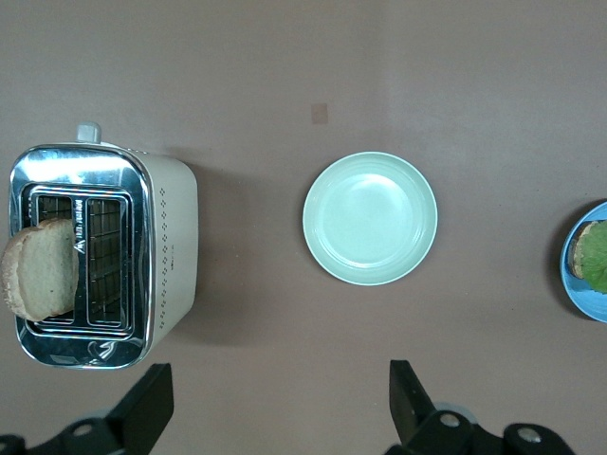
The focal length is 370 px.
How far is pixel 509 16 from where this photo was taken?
0.529m

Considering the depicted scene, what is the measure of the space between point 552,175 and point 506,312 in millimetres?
223

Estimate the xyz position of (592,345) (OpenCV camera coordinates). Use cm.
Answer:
(46.3, 18.5, 59.0)

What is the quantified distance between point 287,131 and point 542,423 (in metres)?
0.634

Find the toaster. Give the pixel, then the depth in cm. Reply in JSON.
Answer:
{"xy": [104, 257], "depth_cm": 40.7}

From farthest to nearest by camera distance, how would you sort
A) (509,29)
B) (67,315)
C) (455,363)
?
(455,363), (509,29), (67,315)

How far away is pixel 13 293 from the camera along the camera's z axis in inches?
13.83

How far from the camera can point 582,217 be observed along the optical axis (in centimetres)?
54.2

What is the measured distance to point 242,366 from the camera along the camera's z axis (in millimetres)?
596

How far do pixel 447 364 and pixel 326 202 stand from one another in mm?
330

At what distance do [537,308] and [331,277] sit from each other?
33.4 centimetres

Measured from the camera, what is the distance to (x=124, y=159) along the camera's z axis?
14.80 inches

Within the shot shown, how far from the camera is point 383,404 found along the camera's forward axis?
60.3 cm

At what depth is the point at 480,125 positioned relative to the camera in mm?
548

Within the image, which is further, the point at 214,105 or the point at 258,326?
the point at 258,326

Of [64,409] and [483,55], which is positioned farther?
[64,409]

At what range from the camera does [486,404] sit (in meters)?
0.603

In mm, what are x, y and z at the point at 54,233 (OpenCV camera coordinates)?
(-267, 2, 386)
